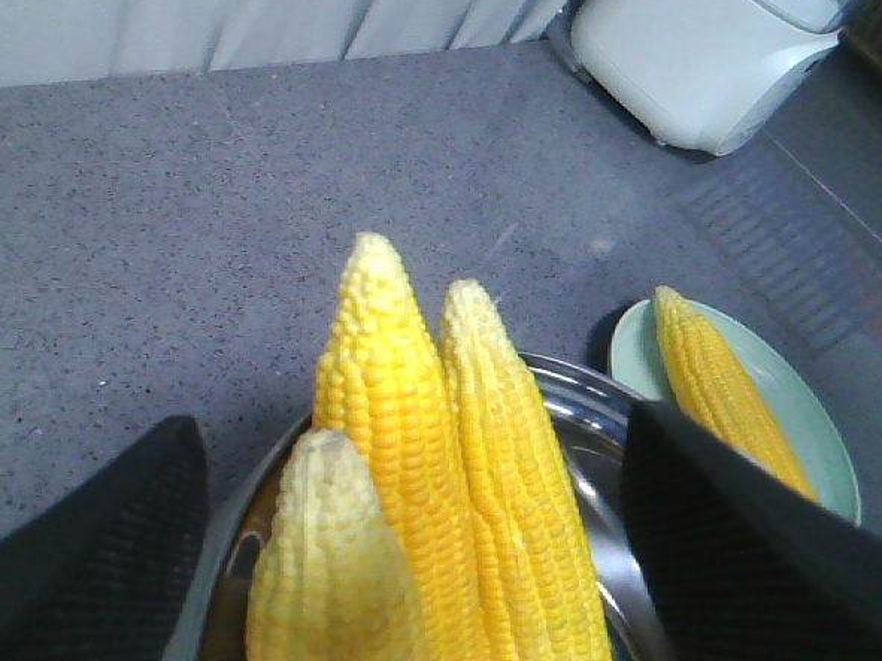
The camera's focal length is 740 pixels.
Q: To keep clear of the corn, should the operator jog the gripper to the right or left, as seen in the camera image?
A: left
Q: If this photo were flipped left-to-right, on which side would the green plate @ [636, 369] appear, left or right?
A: left
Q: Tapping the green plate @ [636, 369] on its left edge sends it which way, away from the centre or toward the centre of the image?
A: away from the centre
